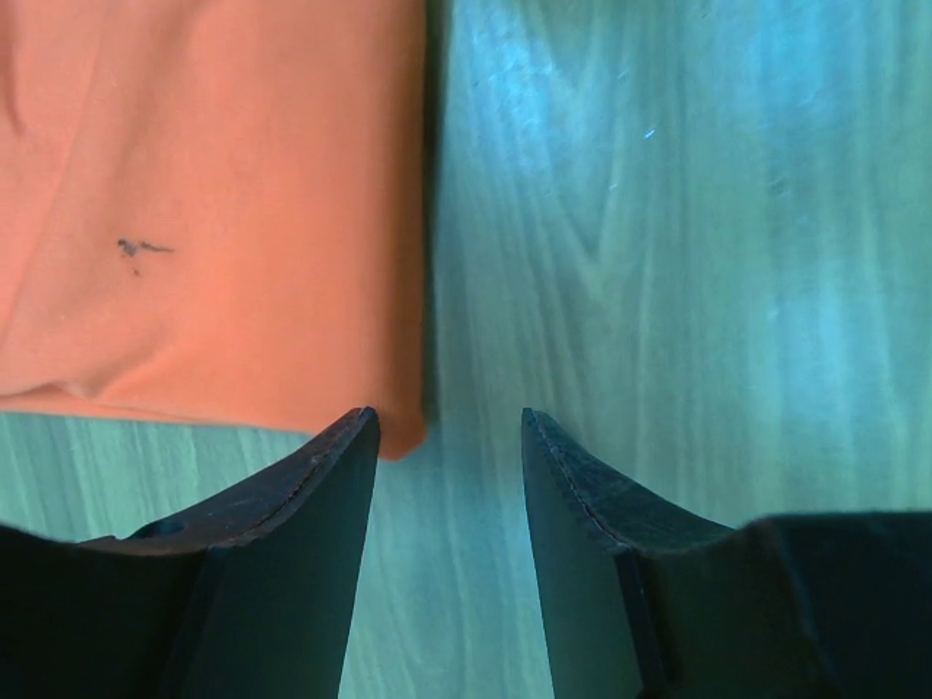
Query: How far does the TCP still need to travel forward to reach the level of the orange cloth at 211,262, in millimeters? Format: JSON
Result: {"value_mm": 44}
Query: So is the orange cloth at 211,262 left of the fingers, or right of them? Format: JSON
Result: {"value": "left"}
